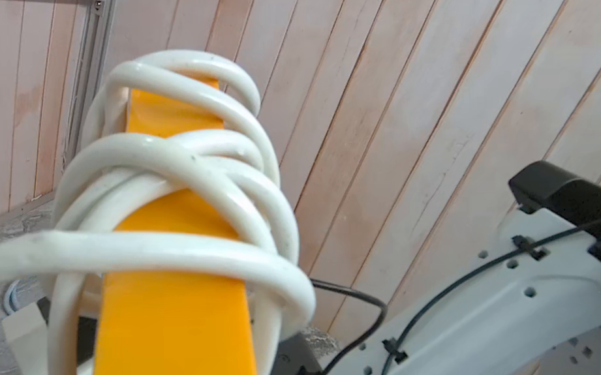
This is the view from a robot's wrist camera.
the spot at pixel x=321, y=64 range from camera (cm) = 72.7
camera-to-spot at pixel x=501, y=370 distance (cm) = 31.6
the spot at pixel x=444, y=307 depth value (cm) = 32.9
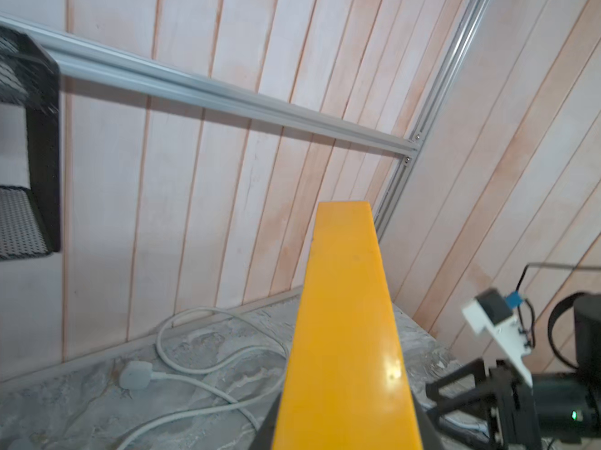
the spot at pixel x=71, y=107 range from camera (cm) = 33.9
camera-to-spot at pixel x=598, y=41 distance (cm) = 51.9
the spot at pixel x=314, y=202 depth value (cm) = 66.0
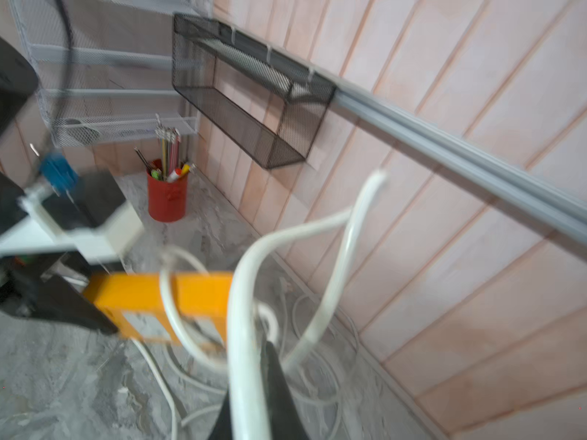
the spot at pixel x=248, y=223 range from camera (cm) = 67.2
camera-to-spot at pixel x=339, y=164 distance (cm) = 49.2
the spot at pixel x=492, y=40 depth value (cm) = 33.5
